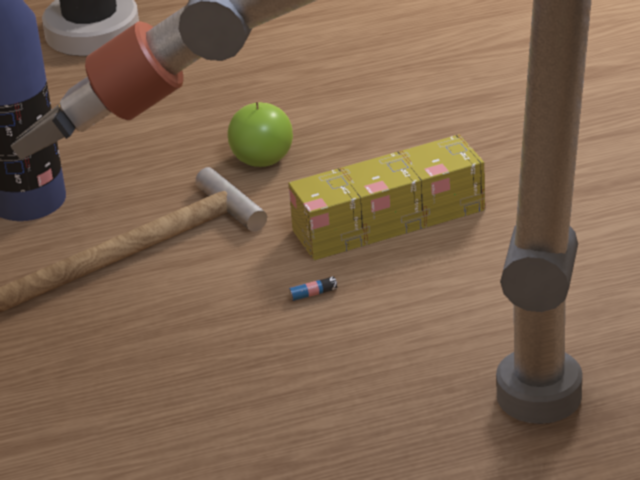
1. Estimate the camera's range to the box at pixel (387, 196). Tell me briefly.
207 centimetres or so.
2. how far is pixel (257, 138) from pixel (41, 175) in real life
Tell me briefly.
Close to 25 centimetres.
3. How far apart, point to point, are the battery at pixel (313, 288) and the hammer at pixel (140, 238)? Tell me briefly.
It's about 21 centimetres.
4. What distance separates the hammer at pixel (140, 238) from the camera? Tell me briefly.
I'd estimate 210 centimetres.
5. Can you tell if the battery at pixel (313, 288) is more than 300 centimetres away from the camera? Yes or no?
no
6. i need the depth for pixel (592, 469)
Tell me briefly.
About 179 centimetres from the camera.
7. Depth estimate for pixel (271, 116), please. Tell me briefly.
The camera is 220 centimetres from pixel (271, 116).
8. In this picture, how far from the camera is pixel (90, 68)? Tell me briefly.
Close to 178 centimetres.
